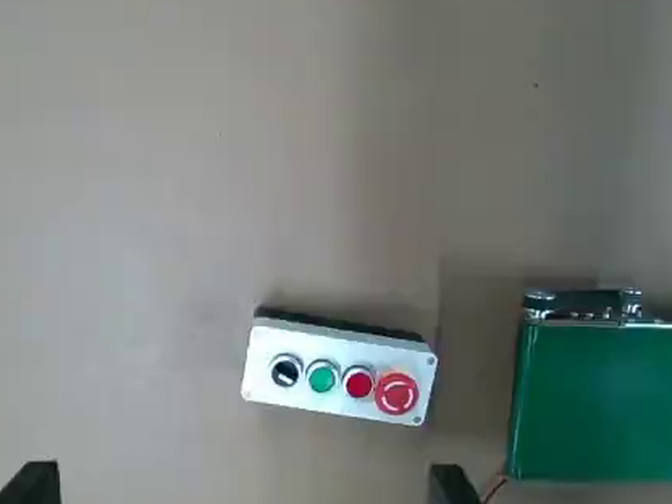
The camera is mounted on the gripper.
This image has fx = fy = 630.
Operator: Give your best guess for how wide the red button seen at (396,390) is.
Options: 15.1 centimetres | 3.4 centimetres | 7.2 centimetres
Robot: 3.4 centimetres
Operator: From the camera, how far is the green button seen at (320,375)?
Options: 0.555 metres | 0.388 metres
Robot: 0.555 metres
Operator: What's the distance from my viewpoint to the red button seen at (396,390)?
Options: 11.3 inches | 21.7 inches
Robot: 21.7 inches
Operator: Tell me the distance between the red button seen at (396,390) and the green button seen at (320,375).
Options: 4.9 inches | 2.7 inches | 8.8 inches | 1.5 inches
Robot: 2.7 inches
